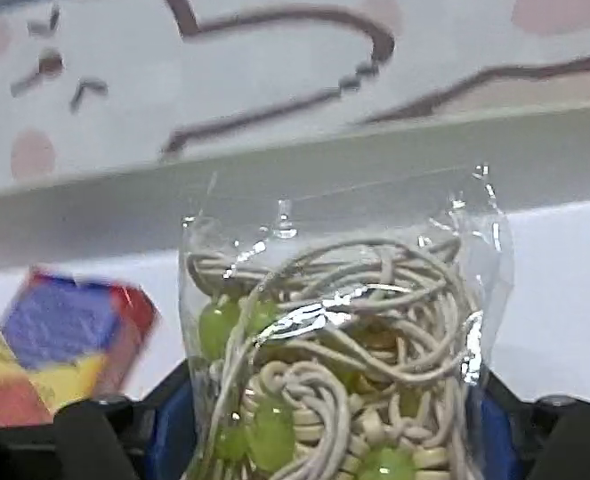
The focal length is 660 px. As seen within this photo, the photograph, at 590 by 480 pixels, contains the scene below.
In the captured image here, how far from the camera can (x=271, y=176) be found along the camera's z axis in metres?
0.252

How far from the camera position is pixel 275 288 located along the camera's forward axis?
0.436 ft

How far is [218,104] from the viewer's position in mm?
349

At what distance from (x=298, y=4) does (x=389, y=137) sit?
0.180 metres

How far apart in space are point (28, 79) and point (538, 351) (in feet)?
1.117

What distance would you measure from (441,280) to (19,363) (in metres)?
0.178

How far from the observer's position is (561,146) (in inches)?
9.16

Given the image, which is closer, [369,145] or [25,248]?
[369,145]

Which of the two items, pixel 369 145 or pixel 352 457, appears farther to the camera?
pixel 369 145

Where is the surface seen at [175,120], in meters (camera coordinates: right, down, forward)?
(-0.064, -0.063, 0.348)

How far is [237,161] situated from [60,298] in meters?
0.090

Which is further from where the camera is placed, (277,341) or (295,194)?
(295,194)

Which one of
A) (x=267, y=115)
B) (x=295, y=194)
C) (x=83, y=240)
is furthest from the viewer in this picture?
(x=267, y=115)

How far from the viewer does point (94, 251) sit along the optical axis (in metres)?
0.282

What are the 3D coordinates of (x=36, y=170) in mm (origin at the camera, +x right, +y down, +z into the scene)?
(-144, -37, 348)

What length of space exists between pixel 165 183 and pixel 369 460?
0.549ft

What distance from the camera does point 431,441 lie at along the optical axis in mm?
116

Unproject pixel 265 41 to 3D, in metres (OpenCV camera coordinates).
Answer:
(-0.018, -0.113, 0.370)

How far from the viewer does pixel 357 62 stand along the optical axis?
0.350 metres

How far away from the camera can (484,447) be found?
0.108 meters

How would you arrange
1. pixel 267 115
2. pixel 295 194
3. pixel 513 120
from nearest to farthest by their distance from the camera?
pixel 513 120, pixel 295 194, pixel 267 115

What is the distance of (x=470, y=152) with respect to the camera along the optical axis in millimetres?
238

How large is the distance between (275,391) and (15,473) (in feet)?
0.170
